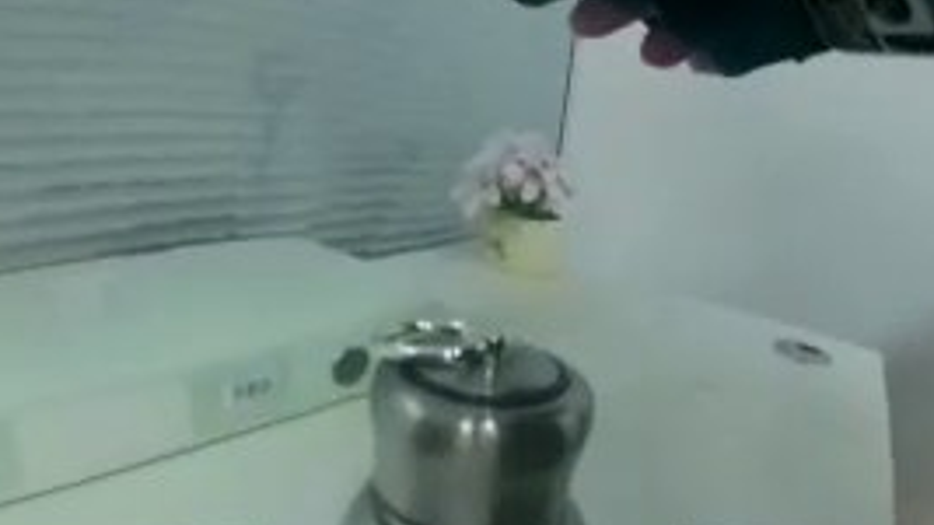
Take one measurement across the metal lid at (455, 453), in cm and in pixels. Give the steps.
Physical size ~ 4.3 cm
Edge pixels: (376, 453), (578, 453)
Apparent size = 578 - 376 = 202 px
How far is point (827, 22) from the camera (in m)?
0.16
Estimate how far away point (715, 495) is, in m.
0.29
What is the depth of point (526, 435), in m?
0.10
